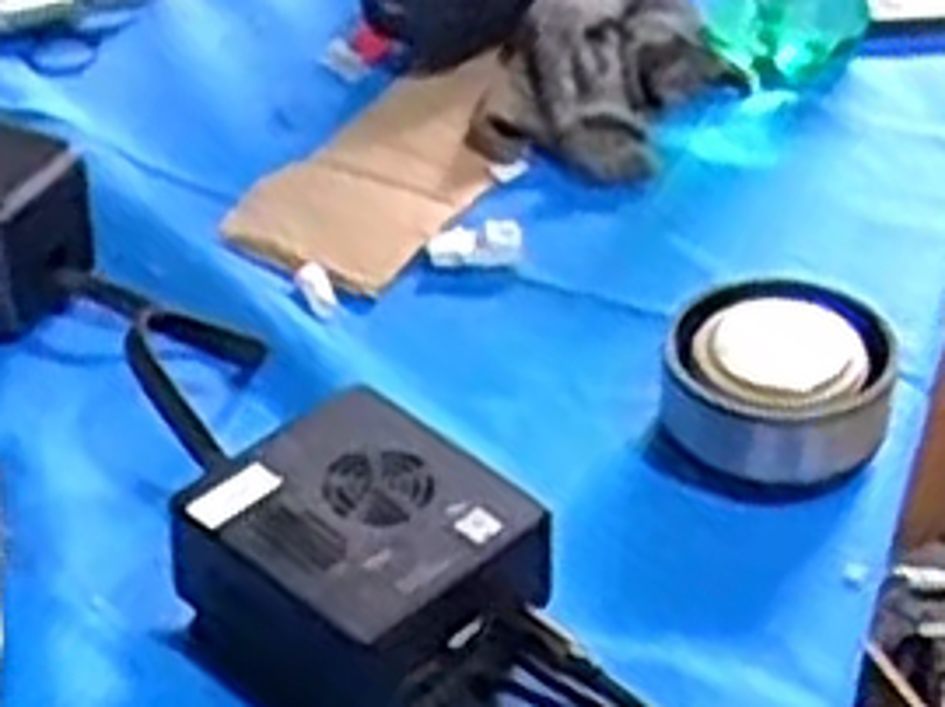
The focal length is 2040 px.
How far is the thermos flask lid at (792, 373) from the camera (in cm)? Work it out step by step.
Edge pixels: (661, 385), (897, 385)
Real span ≈ 7.1 cm
Span in the image = 897 − 661 = 236 px
Distance = focal length × real span ÷ span in the image = 2040 × 7.1 ÷ 236 = 61.4 cm
